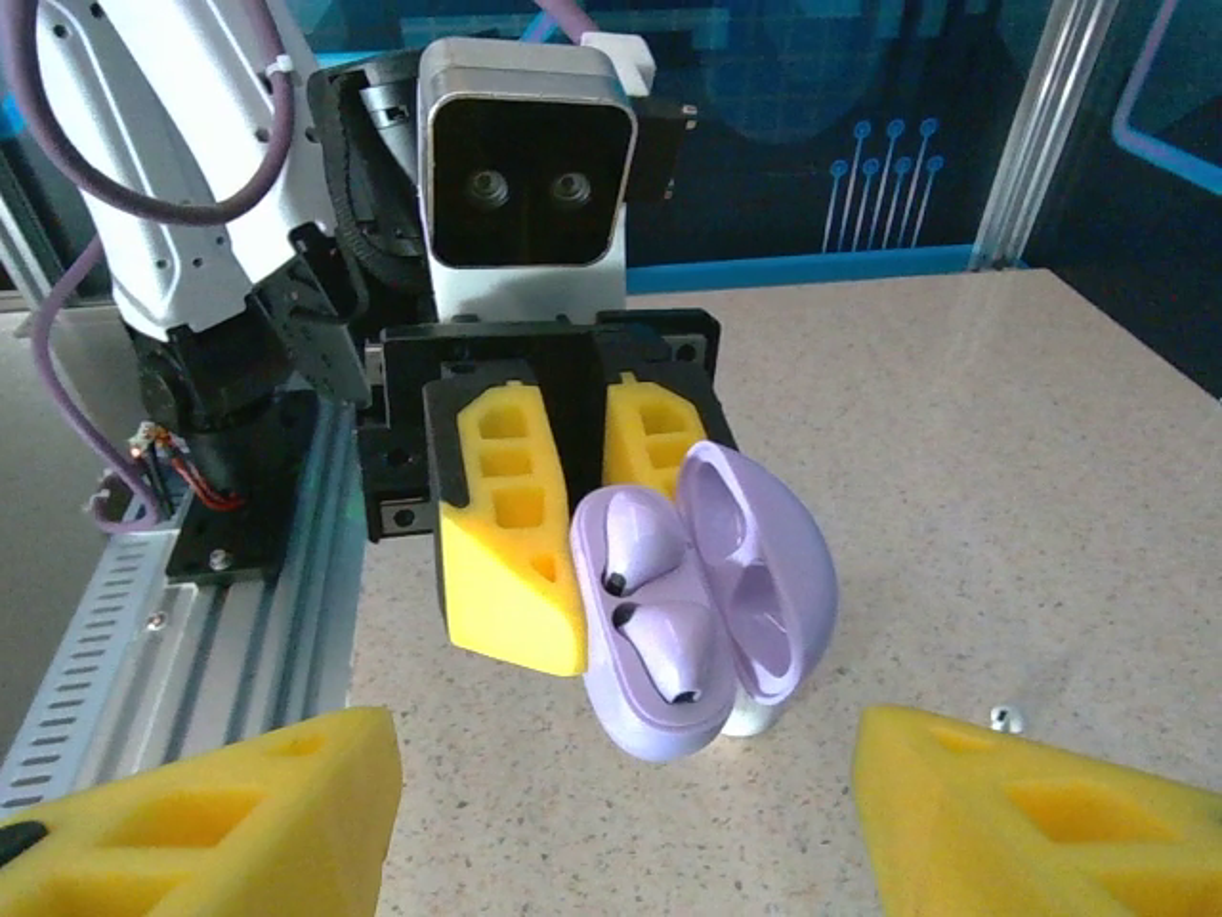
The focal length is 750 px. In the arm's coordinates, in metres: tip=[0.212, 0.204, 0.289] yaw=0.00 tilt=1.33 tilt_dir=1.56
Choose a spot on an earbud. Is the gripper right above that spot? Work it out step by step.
Earbud: at (646, 543)
Spot straight below the gripper: below the image
Gap right in the image ≈ 0.004 m
Gap up in the image ≈ 0.041 m
Image right, in the arm's axes = (cos(yaw), sin(yaw)) = (cos(0.00), sin(0.00)) = (1.000, 0.000)
Image up, in the arm's axes = (-sin(yaw), cos(yaw)) = (0.000, 1.000)
Move = gap right × image right + gap up × image up = 0.004 × (1.000, 0.000) + 0.041 × (0.000, 1.000) = (0.004, 0.041) m
Goal = tip + move = (0.212, 0.204) + (0.004, 0.041) = (0.216, 0.245) m
Length of the move = √(0.004² + 0.041²) = 0.041 m
Lined up (within 0.02 m)? 0.041 ≥ 0.02, so no
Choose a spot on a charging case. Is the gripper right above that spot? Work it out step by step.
Charging case: at (757, 558)
Spot straight below the gripper: below the image
Gap right in the image ≈ 0.022 m
Gap up in the image ≈ 0.036 m
Image right, in the arm's axes = (cos(yaw), sin(yaw)) = (cos(0.00), sin(0.00)) = (1.000, 0.000)
Image up, in the arm's axes = (-sin(yaw), cos(yaw)) = (0.000, 1.000)
Move = gap right × image right + gap up × image up = 0.022 × (1.000, 0.000) + 0.036 × (0.000, 1.000) = (0.022, 0.036) m
Goal = tip + move = (0.212, 0.204) + (0.022, 0.036) = (0.234, 0.240) m
Length of the move = √(0.022² + 0.036²) = 0.042 m
Lined up (within 0.02 m)? 0.042 ≥ 0.02, so no
